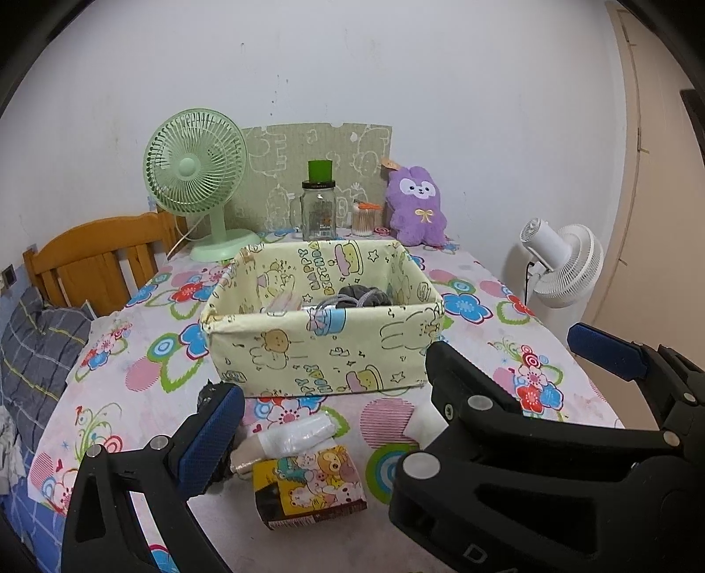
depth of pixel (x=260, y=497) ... 140 millimeters
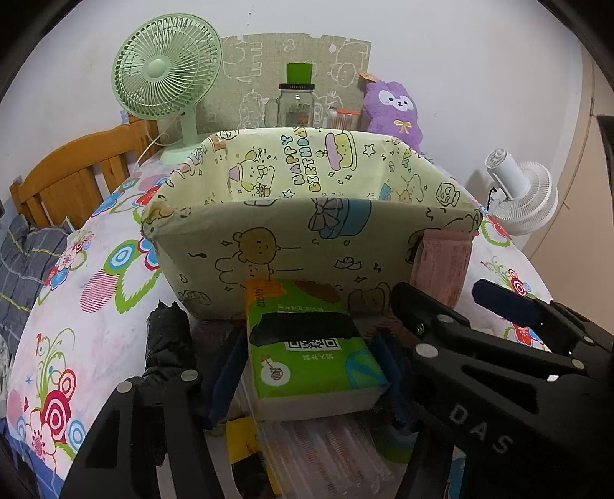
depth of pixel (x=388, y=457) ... 105 millimeters
